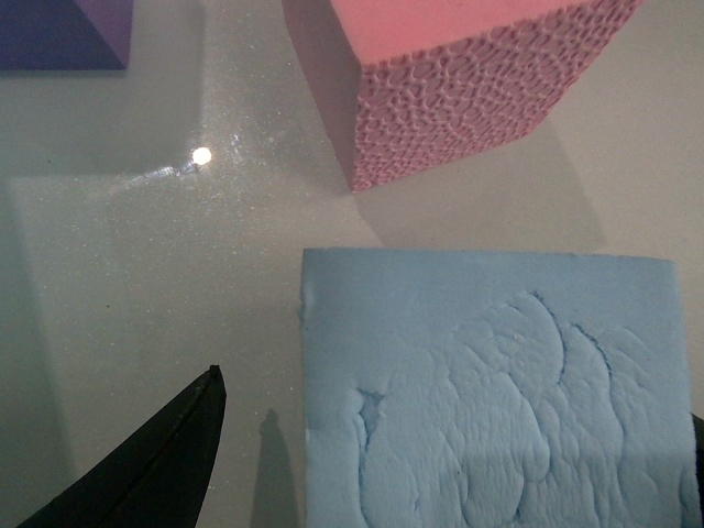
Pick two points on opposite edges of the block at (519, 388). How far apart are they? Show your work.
True size: about 5.7 cm
Opposite edges: (304, 388), (689, 388)
Size in the image = 689 - 304 = 385 px
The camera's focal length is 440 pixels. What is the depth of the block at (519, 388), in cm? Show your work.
Distance from the camera = focal length * true size / size in the image = 440 * 5.7 / 385 = 6.5 cm
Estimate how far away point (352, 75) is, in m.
0.08
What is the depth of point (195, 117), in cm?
13.9
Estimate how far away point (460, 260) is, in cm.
6.8
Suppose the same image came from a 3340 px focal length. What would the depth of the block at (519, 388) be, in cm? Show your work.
Distance from the camera = focal length * true size / size in the image = 3340 * 5.7 / 385 = 49.4 cm
